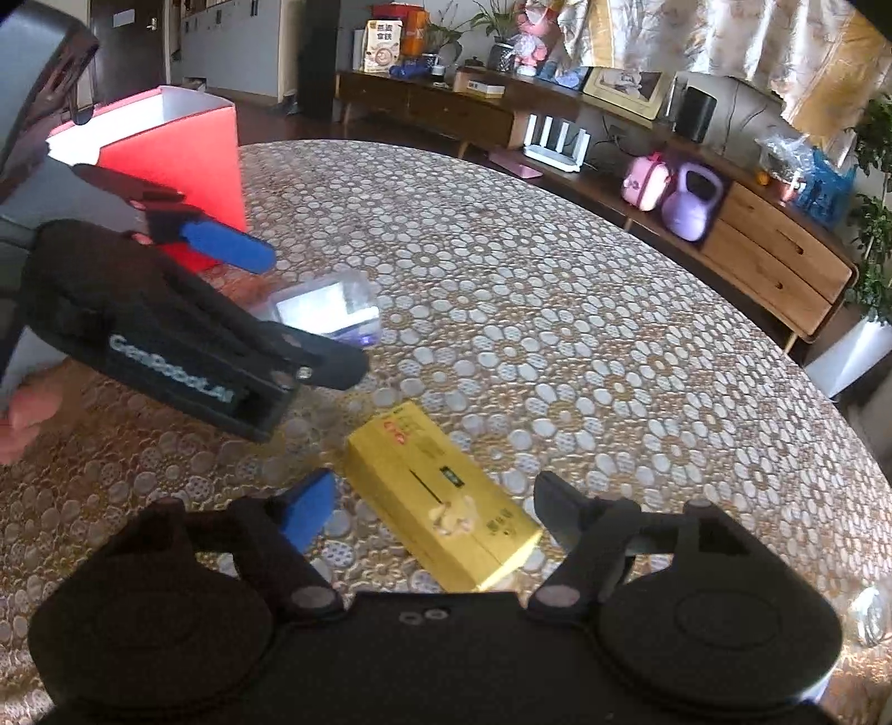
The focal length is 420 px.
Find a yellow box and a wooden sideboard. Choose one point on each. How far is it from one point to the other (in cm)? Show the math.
Yellow box: at (447, 512), depth ≈ 13.0 cm
Wooden sideboard: at (760, 245), depth ≈ 99.1 cm
Difference in the image plane ≈ 113.8 cm
Depth difference = 99.1 - 13.0 = 86.1 cm
Total distance = √(difference in the image plane² + depth difference²) = √(113.8² + 86.1²) = 142.7 cm
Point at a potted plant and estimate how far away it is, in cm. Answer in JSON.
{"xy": [503, 59], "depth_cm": 136.0}
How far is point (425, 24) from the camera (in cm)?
161.4
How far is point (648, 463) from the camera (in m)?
0.192
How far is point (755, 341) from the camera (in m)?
0.287
